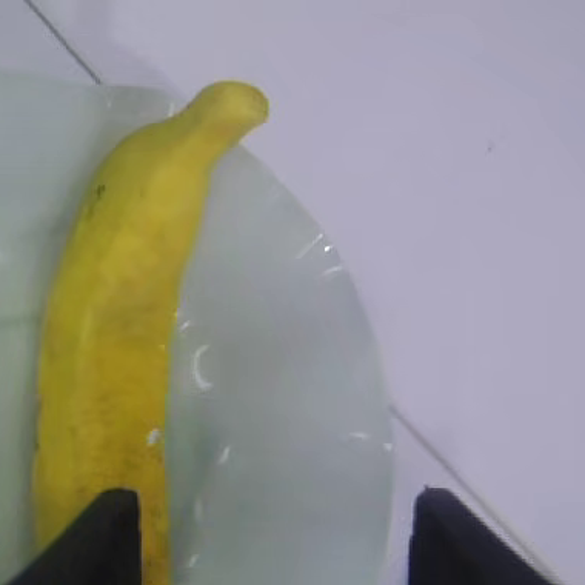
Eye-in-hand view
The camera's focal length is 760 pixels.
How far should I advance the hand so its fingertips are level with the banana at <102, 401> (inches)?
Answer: 4.1 inches
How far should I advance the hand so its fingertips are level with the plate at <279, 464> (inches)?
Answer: 5.5 inches
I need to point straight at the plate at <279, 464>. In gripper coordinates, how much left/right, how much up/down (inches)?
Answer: 0.1 inches to the right; 2.6 inches down
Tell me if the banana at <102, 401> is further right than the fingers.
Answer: no
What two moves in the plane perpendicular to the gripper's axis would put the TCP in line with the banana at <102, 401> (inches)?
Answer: 2.0 inches to the left; 0.9 inches down
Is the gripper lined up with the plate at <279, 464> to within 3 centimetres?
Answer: no
